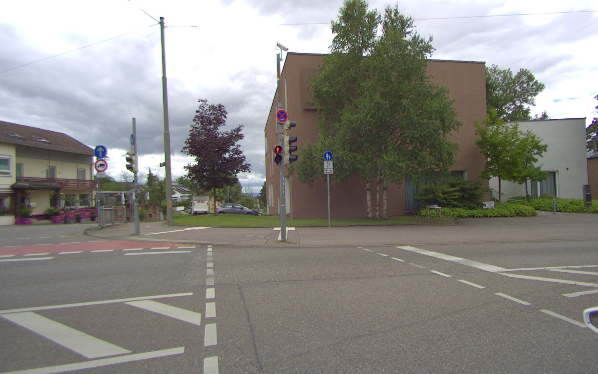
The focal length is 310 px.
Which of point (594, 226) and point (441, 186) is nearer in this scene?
point (594, 226)

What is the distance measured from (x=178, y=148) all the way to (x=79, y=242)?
1263cm

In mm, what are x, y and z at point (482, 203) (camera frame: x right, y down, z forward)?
(11159, 841, 18892)

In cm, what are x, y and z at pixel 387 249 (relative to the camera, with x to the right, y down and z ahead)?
(226, 152, 802)

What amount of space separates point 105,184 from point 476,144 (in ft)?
192

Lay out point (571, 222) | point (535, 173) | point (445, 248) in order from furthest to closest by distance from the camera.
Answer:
point (535, 173), point (571, 222), point (445, 248)

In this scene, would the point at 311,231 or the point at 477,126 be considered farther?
the point at 477,126

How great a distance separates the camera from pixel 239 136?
2225cm

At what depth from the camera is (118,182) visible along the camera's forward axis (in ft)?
175

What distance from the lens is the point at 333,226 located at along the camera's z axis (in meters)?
12.8

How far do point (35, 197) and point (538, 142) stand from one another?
4745 centimetres

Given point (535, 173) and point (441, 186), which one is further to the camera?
point (535, 173)

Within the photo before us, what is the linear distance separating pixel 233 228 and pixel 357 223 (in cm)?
543

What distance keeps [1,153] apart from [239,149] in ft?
76.1

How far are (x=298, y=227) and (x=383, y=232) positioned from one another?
10.9 ft

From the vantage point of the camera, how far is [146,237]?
10309 mm

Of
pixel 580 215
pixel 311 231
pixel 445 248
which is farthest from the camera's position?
pixel 580 215

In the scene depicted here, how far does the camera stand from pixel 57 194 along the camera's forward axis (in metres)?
35.1

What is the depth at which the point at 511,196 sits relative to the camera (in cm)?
2461

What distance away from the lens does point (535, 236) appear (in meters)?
10.3

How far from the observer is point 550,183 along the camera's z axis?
28.7 m

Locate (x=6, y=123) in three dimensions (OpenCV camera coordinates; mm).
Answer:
(-31335, -6678, 32580)

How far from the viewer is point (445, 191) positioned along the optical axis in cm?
1840
